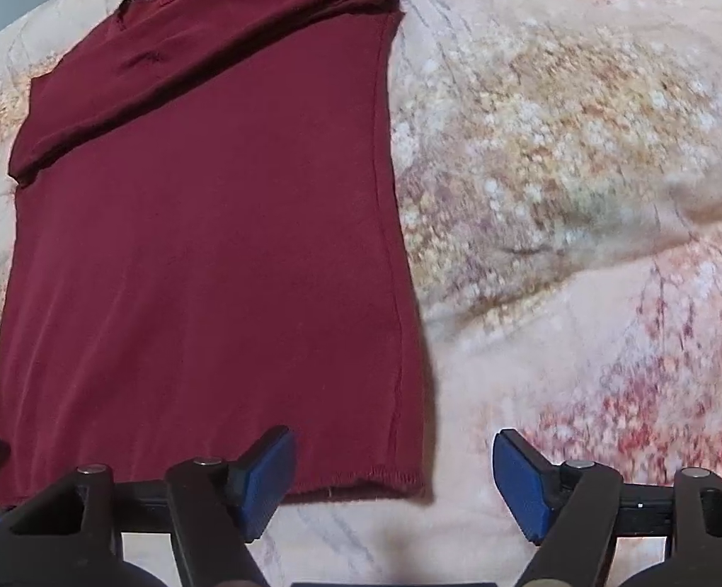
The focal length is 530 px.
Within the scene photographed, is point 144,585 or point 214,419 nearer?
point 144,585

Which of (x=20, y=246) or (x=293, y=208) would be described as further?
(x=20, y=246)

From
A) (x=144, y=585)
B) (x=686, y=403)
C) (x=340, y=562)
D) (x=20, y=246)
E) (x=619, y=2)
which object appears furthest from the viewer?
(x=20, y=246)

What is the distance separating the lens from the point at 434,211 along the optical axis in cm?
29.9

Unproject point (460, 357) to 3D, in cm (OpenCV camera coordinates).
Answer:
(5.2, 3.4, 27.5)

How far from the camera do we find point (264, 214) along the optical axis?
344 mm

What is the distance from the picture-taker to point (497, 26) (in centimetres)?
33.1

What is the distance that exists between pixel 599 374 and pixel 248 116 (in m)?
0.307

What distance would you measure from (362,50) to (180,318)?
0.233 m

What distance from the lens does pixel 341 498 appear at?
265 mm

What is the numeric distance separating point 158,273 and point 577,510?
34.5 centimetres

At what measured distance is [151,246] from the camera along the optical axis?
14.83 inches

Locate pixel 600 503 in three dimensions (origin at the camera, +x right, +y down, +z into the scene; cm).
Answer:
(4.0, 3.5, 7.6)

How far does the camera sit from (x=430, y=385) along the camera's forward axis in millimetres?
275

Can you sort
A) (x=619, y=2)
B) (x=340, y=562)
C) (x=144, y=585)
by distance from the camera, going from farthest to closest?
(x=619, y=2)
(x=340, y=562)
(x=144, y=585)

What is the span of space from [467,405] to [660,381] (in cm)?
10.1

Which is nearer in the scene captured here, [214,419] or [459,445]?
[459,445]

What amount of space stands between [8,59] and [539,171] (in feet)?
2.465

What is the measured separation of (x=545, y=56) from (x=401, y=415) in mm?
242

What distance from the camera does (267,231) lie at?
33.9 centimetres

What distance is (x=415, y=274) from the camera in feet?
0.964

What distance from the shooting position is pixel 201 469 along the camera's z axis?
0.093 meters

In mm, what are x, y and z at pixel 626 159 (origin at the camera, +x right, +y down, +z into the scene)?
(149, -77, 266)
